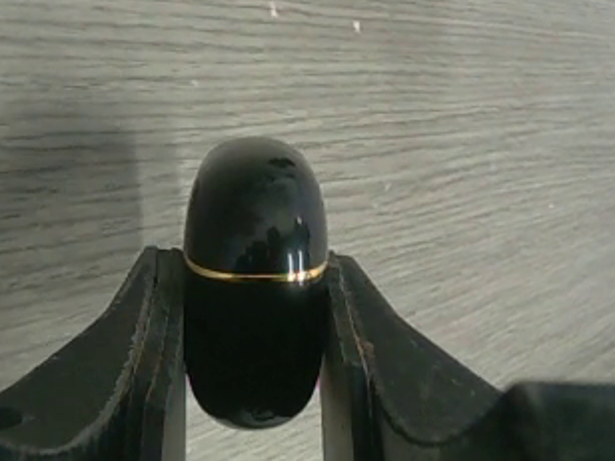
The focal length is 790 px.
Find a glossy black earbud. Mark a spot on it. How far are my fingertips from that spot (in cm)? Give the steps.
Where the fingertips would meet: at (255, 274), depth ≈ 14.9 cm
Glossy black earbud: at (256, 242), depth ≈ 11.3 cm
Forward = object depth − fingertip depth = 11.3 − 14.9 = -3.6 cm
Right of the fingertips ≈ 0.1 cm
Down from the fingertips ≈ -0.9 cm
Distance = √(forward² + right² + down²) = √((-3.6)² + 0.1² + (-0.9)²) = 3.7 cm
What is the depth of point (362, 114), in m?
0.229
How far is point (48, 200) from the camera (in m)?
0.157
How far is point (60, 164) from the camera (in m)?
0.159
